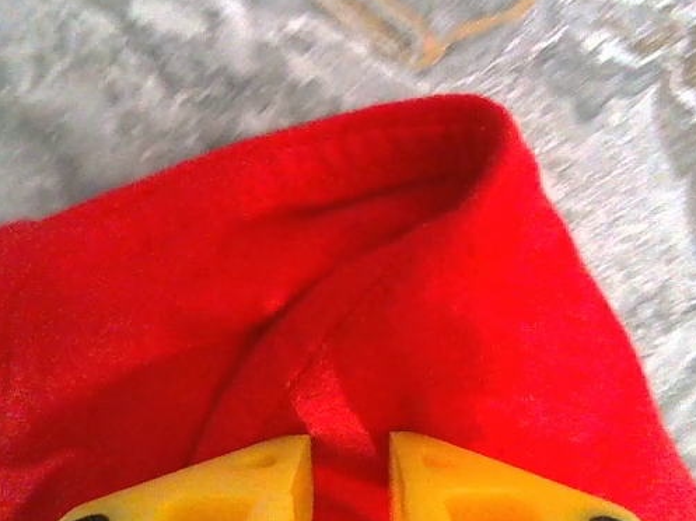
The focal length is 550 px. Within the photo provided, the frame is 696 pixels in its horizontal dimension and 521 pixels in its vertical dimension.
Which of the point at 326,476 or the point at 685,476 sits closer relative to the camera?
the point at 326,476

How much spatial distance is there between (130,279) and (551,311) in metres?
0.074

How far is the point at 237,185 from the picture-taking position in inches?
3.38

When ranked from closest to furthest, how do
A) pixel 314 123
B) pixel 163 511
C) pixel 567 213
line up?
pixel 163 511
pixel 314 123
pixel 567 213

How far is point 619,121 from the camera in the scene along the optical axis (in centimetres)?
10.7

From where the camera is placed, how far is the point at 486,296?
0.321 feet

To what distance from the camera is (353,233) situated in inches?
3.72

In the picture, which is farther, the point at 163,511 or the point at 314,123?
the point at 314,123

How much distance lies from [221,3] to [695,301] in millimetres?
114

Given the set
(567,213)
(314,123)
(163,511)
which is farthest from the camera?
(567,213)

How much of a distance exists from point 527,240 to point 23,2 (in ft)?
0.288

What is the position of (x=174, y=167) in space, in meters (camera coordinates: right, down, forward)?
(-0.025, -0.014, 0.080)

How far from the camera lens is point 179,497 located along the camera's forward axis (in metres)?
0.069

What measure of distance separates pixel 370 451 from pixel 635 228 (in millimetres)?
70

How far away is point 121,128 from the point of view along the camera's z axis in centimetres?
7.8

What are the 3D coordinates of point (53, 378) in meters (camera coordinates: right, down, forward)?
(-0.043, 0.017, 0.080)

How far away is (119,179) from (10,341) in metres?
0.028

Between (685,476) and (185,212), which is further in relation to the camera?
(685,476)

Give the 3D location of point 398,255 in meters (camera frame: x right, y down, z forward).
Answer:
(0.009, -0.001, 0.094)

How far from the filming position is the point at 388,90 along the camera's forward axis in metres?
0.090

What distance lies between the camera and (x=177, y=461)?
0.286 ft

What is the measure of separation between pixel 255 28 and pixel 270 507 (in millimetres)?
67

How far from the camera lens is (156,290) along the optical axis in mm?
83
